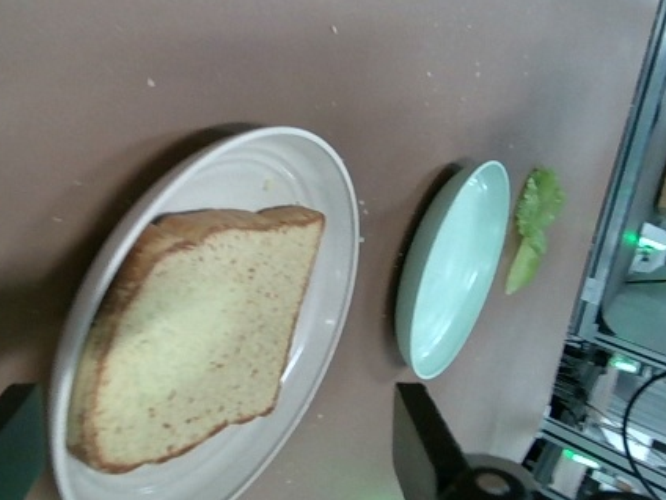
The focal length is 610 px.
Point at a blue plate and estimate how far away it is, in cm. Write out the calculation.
Location: (453, 255)
Endpoints: (411, 365), (492, 161)
Apparent size = sqrt((492 - 411)^2 + (365 - 161)^2) = 219 px
Physical size ≈ 18.9 cm
Depth = focal length * physical size / apparent size = 610 * 18.9 / 219 = 52.6 cm
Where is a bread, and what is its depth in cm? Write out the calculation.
Location: (184, 356)
Endpoints: (156, 462), (223, 212)
Apparent size = sqrt((223 - 156)^2 + (462 - 212)^2) = 259 px
Physical size ≈ 11.3 cm
Depth = focal length * physical size / apparent size = 610 * 11.3 / 259 = 26.6 cm
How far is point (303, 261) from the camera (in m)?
0.318
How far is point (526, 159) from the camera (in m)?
0.711
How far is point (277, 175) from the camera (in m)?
0.302
